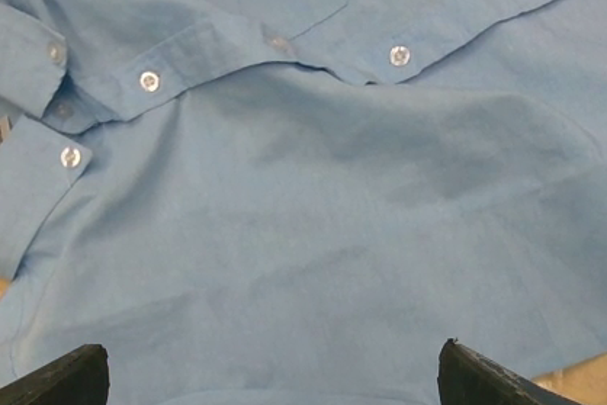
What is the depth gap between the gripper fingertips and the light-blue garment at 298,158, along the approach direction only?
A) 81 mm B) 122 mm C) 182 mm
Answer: C
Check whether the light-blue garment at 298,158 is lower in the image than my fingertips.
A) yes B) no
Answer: B
